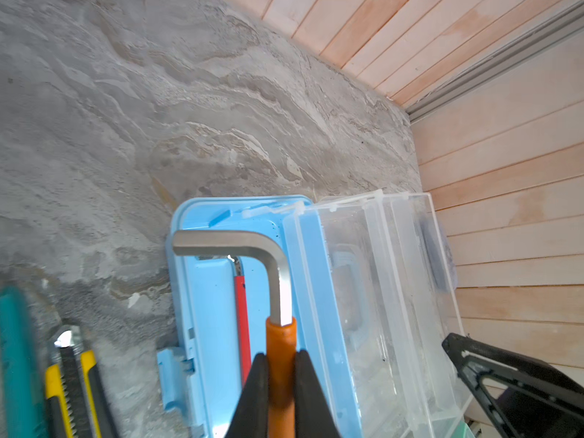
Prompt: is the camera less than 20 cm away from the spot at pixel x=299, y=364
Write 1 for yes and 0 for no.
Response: 1

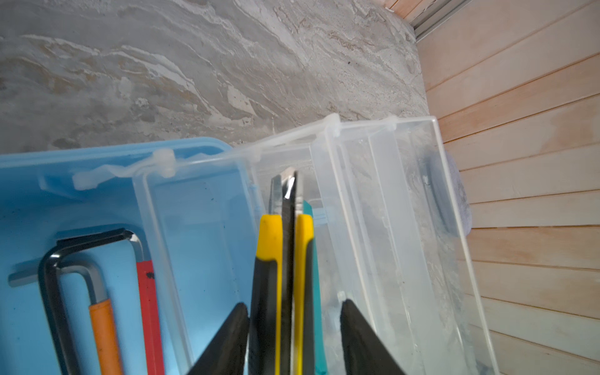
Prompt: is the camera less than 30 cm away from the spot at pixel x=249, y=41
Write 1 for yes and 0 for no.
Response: 1

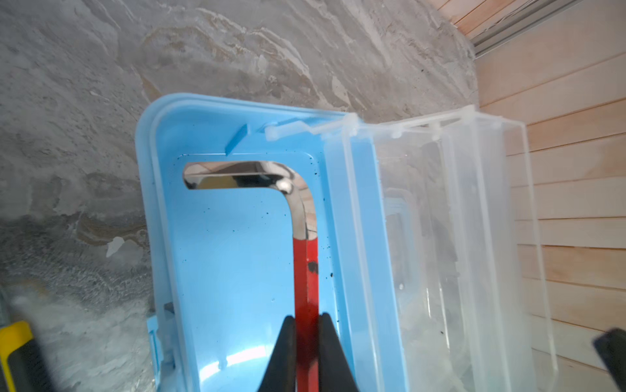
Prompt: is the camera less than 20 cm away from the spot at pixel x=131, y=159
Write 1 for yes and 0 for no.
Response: 1

